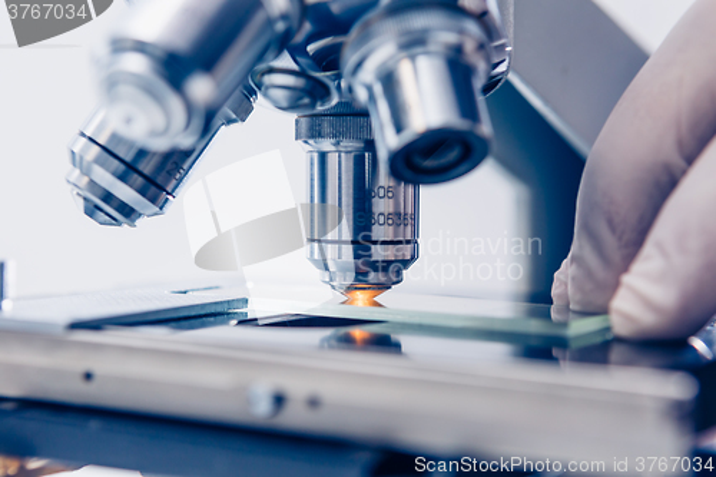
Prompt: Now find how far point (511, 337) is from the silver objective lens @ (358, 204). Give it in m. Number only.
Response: 0.046

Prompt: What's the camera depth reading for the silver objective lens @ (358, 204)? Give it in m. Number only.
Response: 0.191

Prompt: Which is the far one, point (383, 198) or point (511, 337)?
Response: point (383, 198)

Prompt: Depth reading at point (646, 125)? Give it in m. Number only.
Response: 0.189

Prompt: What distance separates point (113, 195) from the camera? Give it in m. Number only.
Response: 0.188

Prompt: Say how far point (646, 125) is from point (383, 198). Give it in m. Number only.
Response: 0.052

